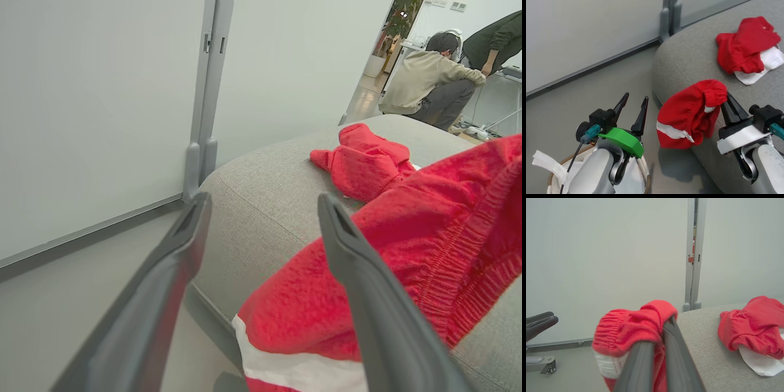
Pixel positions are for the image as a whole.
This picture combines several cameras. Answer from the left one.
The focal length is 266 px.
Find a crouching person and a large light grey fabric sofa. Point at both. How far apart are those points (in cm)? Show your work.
Crouching person: at (425, 82), depth ≈ 186.1 cm
Large light grey fabric sofa: at (266, 186), depth ≈ 41.3 cm
Gap across the image ≈ 138.9 cm
Depth gap = 186.1 - 41.3 = 144.8 cm
Distance = √(gap across the image² + depth gap²) = √(138.9² + 144.8²) = 200.6 cm
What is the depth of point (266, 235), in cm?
36.8
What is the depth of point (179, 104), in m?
0.609
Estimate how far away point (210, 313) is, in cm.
57.3
